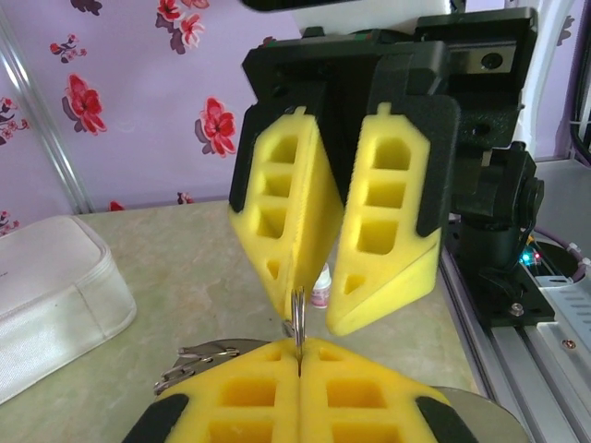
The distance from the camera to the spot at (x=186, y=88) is 696 millimeters.
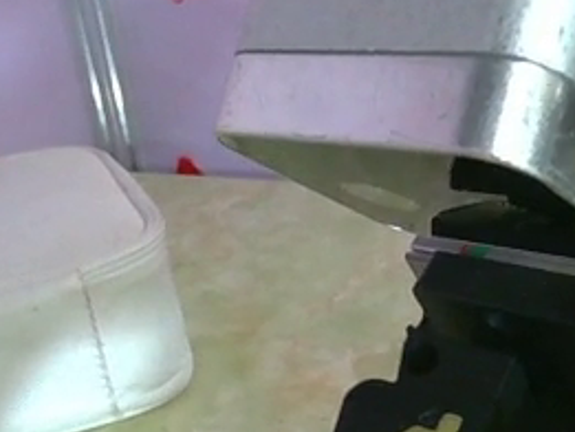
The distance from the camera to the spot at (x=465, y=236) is 148 millimeters.
